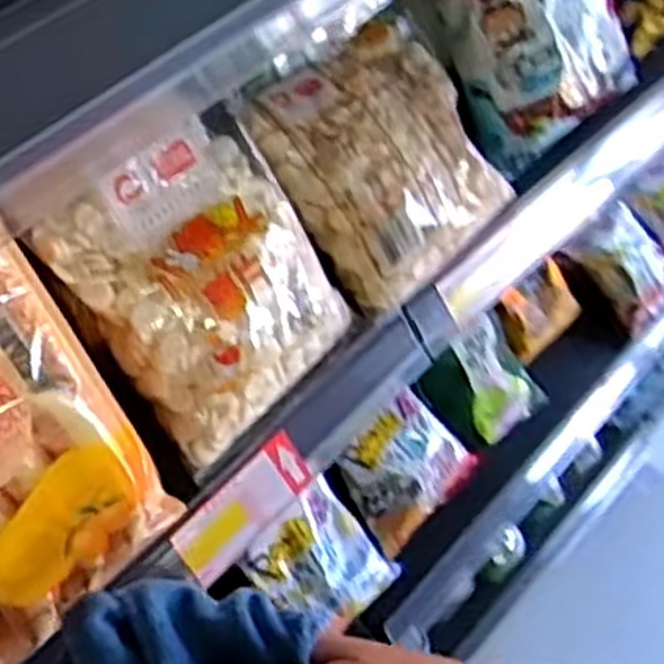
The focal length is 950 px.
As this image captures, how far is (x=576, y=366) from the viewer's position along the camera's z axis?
1396 mm

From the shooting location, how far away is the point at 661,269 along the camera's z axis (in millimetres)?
1355

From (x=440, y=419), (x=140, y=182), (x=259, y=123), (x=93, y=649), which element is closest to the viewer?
(x=93, y=649)

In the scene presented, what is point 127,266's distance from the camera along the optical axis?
51.3 centimetres

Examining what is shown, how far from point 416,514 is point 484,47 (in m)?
0.621

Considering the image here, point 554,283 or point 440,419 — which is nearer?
point 440,419

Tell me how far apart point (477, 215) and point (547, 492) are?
905 mm

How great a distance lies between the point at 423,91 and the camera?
2.034ft

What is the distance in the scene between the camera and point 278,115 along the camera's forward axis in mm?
577

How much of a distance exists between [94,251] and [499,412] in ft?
2.533

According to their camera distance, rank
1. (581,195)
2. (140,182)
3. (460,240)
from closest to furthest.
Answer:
(140,182) < (460,240) < (581,195)

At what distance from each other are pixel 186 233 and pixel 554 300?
33.71 inches

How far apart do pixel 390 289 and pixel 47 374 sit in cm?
23.7

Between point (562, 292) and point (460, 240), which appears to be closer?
point (460, 240)

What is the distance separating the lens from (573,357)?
1.387 meters

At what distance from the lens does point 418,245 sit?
609 mm

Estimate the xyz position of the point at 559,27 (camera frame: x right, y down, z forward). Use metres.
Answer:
(0.160, -0.215, 0.662)

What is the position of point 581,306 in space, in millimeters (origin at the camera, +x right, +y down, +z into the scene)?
(347, -37, 1348)

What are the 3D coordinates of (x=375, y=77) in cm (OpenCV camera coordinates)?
(2.9, -16.7, 61.1)

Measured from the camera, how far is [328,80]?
0.602 metres

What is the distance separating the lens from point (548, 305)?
1286mm

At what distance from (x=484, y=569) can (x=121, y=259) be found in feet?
3.253

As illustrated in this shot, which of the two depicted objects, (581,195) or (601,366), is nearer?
(581,195)
